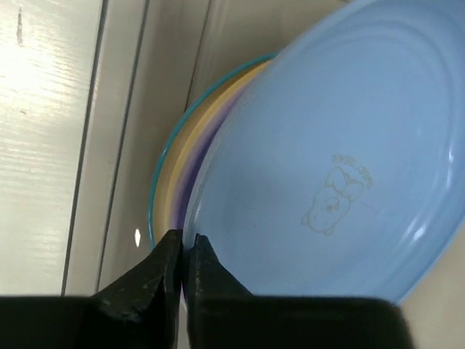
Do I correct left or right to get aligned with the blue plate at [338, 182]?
Right
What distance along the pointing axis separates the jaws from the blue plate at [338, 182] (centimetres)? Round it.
Around 4 cm
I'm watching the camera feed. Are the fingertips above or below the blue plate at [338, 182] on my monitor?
Below
